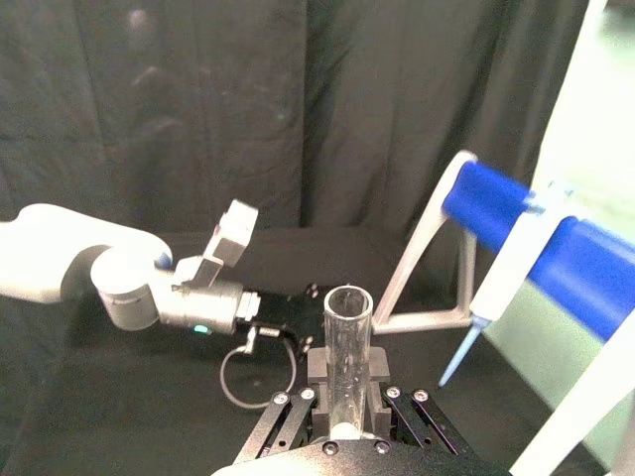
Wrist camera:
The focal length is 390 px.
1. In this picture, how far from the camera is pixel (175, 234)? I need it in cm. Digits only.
82.1
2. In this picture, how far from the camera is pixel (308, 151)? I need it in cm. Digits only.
80.4
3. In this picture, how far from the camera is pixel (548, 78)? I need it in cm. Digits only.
72.6
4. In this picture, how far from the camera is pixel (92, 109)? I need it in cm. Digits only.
68.8
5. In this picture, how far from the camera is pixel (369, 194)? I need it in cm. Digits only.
88.3
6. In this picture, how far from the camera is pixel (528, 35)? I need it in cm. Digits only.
70.8
